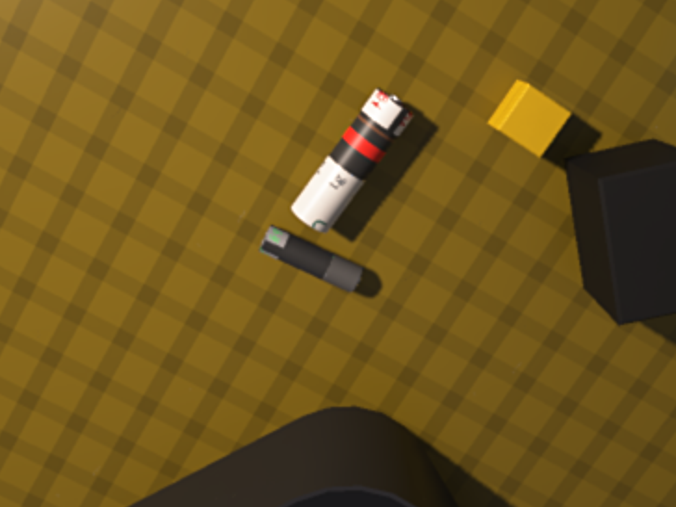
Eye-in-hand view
Relative to the camera, the battery at column 351, row 160 sits at a depth of 346 millimetres.
From the spot at pixel column 77, row 80 to the battery at column 351, row 160 it is 135 millimetres.
distance from the block at column 641, row 229 to the cube at column 530, row 117 is roughly 68 millimetres
As far as I can tell, the spot at pixel column 645, row 424 is 410 millimetres from the camera.
The distance from the camera to the spot at pixel column 318, row 426 comes out to 391 millimetres.
As far as I can tell, the cube at column 530, row 117 is 338 millimetres from the camera.
